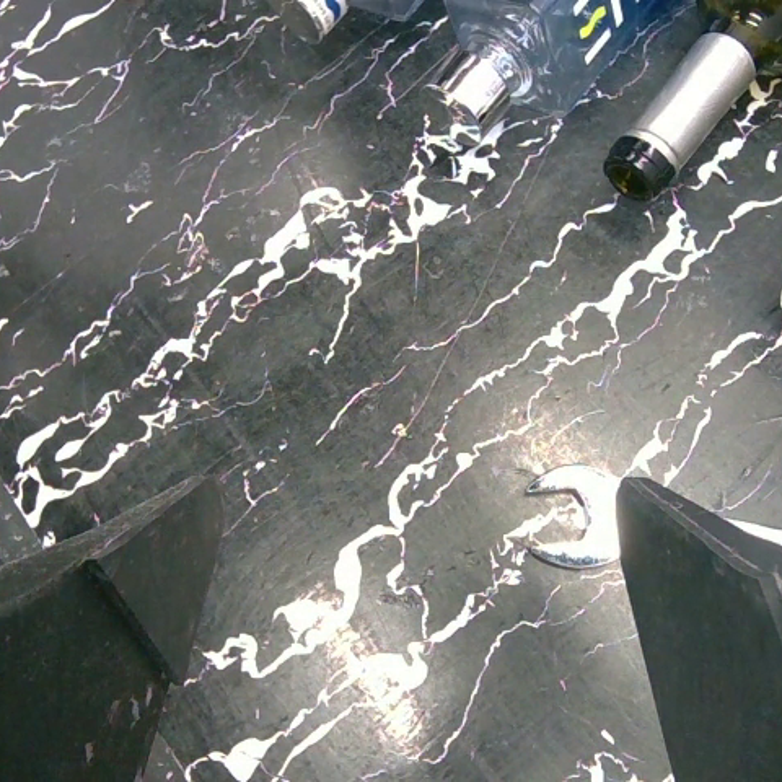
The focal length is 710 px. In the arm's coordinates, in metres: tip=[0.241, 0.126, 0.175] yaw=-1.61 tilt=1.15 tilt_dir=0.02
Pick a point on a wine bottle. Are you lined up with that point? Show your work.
Wine bottle: pixel (773, 36)
Spot straight below the gripper: (461, 544)
Error right in the image ≈ 0.135 m
Error up in the image ≈ 0.196 m
Image right, in the arm's axes = (cos(yaw), sin(yaw)) = (cos(-1.61), sin(-1.61)) = (-0.039, -0.999)
Image up, in the arm's axes = (-sin(yaw), cos(yaw)) = (0.999, -0.039)
Move = error right × image right + error up × image up = 0.135 × (-0.039, -0.999) + 0.196 × (0.999, -0.039) = (0.191, -0.143) m
Goal = tip + move = (0.241, 0.126) + (0.191, -0.143) = (0.432, -0.017) m
Length of the move = √(0.191² + (-0.143)²) = 0.239 m
Lined up (within 0.02 m)? 0.239 ≥ 0.02, so no
